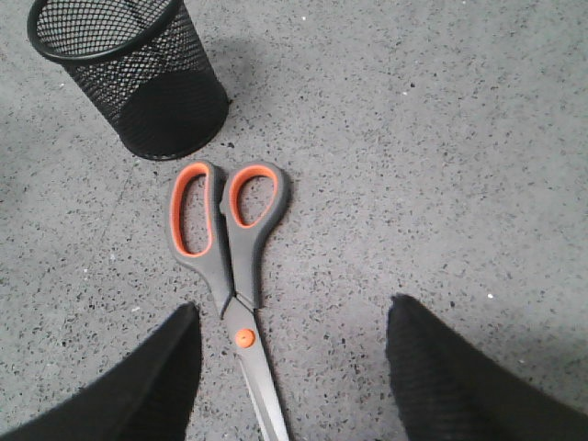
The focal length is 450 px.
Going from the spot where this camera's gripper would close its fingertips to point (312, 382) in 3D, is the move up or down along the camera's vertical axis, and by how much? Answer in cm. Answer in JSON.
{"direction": "down", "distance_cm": 5.4}

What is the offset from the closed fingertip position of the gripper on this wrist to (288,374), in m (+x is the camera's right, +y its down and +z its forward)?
(-0.005, 0.051, 0.113)

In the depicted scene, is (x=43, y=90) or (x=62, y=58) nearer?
(x=62, y=58)

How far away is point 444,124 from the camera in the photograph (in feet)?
0.934

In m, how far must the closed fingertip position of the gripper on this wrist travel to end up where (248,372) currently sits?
0.127

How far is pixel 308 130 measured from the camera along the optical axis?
11.91 inches

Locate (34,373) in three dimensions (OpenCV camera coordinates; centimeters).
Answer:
(-14.7, 9.1, 25.3)

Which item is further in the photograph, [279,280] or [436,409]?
[279,280]

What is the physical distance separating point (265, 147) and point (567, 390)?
0.213m

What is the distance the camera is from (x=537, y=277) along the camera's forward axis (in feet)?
0.758

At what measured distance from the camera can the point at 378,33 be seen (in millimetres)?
334

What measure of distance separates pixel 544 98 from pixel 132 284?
0.904 ft

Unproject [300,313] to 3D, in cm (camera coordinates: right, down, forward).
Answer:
(0.2, 5.6, 24.4)

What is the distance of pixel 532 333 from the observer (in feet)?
0.719

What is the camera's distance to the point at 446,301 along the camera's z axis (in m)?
0.233

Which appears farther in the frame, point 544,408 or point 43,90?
point 43,90

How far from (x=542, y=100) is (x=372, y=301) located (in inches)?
6.56

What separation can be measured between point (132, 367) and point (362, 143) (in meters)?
0.230

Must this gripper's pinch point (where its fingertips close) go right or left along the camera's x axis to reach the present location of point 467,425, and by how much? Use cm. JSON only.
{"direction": "right", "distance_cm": 2.6}

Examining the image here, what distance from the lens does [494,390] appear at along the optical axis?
0.237 ft

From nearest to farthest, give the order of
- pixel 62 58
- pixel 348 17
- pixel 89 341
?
pixel 62 58
pixel 89 341
pixel 348 17

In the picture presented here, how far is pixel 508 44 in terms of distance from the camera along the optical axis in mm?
307

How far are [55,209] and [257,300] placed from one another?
0.162 m

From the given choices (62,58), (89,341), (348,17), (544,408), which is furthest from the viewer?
(348,17)

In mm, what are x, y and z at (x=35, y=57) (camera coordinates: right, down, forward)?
(-225, -132, 390)

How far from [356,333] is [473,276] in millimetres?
68

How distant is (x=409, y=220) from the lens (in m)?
0.258
